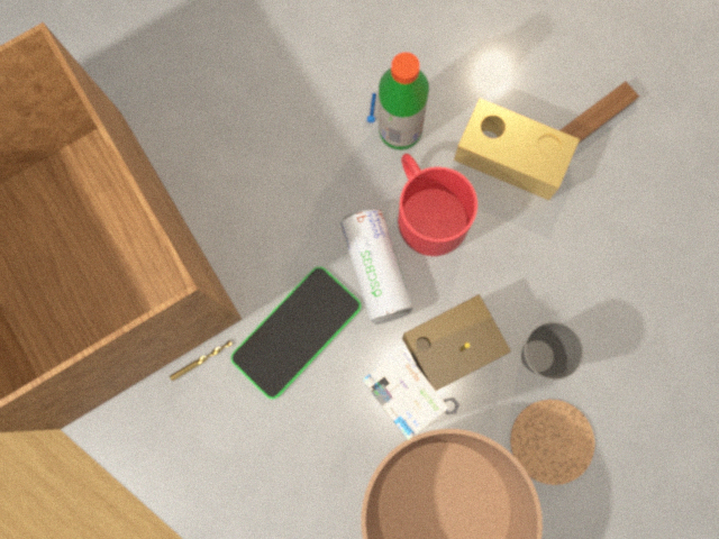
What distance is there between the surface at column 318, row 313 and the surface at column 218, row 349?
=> 13 centimetres
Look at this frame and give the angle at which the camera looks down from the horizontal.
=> 79 degrees
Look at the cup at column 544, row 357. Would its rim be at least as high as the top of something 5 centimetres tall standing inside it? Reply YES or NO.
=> YES
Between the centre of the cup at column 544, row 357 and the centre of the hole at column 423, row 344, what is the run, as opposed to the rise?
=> 14 centimetres
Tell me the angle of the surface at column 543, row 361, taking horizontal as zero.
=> 0 degrees
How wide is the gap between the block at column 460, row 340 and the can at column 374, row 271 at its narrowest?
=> 2 centimetres
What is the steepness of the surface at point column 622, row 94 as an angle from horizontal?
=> 0 degrees
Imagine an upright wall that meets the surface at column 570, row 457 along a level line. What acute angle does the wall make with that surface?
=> 90 degrees
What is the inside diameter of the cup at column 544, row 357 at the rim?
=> 6 centimetres
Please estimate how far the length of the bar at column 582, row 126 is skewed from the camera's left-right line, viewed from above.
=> 37 degrees
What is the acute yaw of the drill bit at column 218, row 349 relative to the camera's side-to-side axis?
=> 31 degrees
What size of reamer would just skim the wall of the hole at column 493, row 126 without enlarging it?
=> 3 centimetres
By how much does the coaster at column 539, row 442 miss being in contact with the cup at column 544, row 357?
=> 3 centimetres
